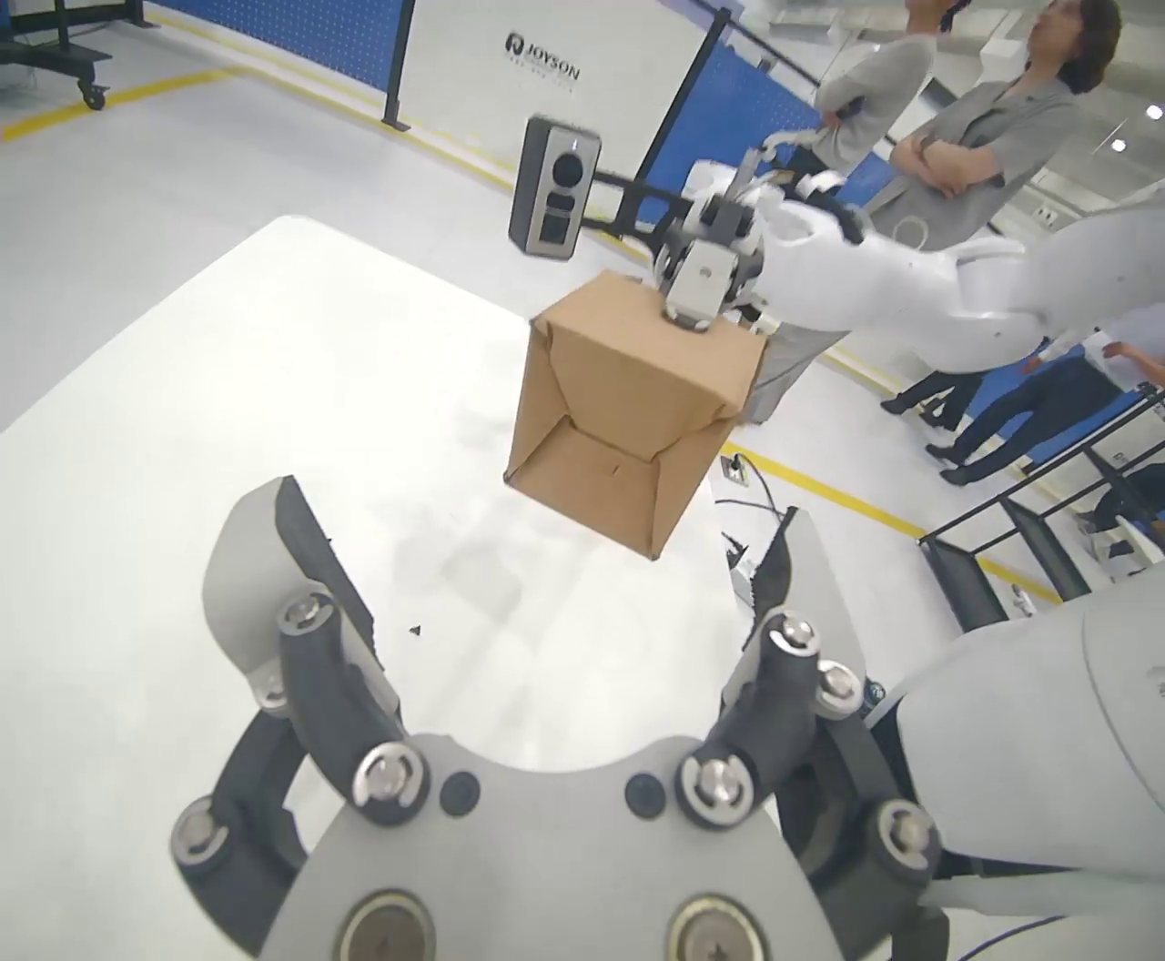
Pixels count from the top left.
To grasp the cardboard located at x=629, y=405, the gripper must open about 79 millimeters.
